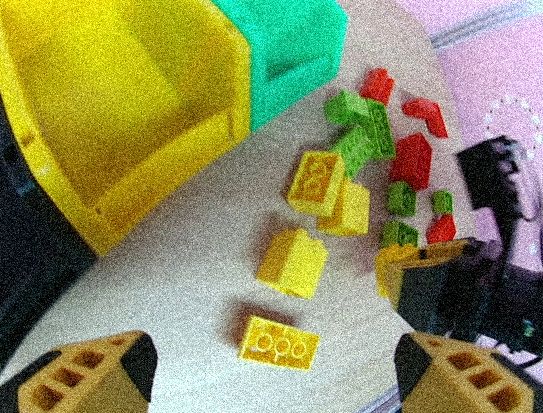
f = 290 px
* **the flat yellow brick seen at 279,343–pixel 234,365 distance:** 1.5 in
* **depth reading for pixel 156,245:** 6.8 in
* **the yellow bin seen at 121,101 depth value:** 6.5 in
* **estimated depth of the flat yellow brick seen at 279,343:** 7.5 in
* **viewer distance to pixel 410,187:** 11.6 in
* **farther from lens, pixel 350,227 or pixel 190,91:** pixel 350,227
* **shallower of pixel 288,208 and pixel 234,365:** pixel 234,365
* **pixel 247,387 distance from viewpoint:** 7.4 in
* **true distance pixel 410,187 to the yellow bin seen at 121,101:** 11.5 in
